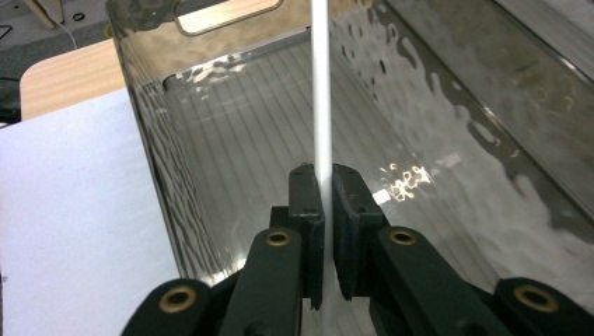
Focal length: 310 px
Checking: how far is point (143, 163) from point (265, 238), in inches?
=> 7.3 in
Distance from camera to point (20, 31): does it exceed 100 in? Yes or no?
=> No
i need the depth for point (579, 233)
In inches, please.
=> 4.8 in
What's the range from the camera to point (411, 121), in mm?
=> 203 mm
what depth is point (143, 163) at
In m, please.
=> 0.222 m
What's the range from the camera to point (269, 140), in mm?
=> 223 mm
